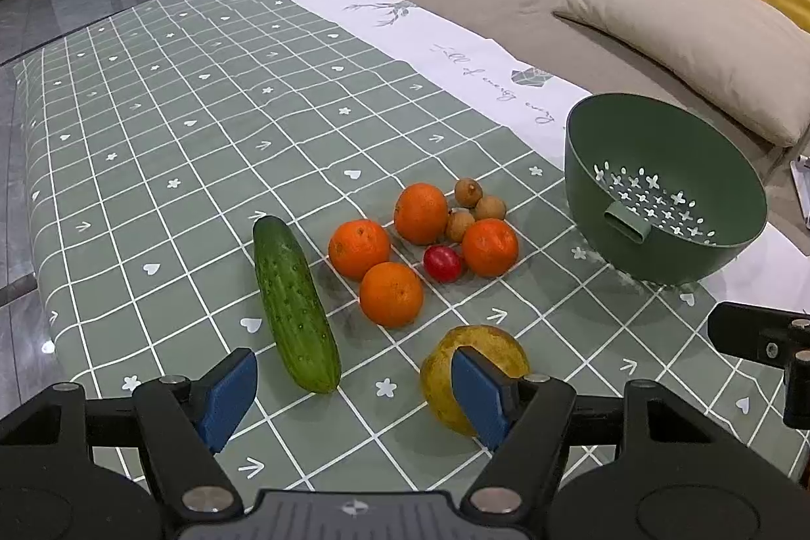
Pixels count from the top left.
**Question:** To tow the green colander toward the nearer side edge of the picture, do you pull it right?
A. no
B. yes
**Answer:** B

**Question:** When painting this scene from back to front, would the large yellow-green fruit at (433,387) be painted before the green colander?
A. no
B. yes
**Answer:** A

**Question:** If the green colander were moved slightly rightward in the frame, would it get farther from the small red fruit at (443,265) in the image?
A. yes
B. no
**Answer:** A

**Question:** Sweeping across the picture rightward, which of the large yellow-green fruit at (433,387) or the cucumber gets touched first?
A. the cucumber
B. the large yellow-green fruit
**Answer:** A

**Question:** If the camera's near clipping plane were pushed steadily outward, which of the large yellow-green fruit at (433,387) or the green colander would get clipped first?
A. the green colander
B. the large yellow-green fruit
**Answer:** B

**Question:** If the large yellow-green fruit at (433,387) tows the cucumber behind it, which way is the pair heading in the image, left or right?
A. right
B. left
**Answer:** A

